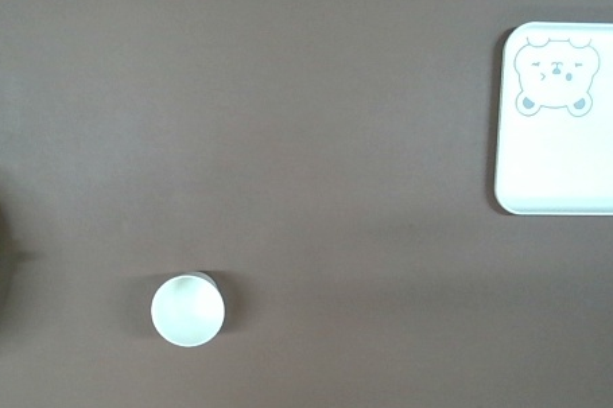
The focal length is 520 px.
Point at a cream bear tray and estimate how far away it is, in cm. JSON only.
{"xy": [589, 119], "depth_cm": 61.9}
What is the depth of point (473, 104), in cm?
61.4
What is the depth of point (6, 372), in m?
0.637
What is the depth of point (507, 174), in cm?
61.9
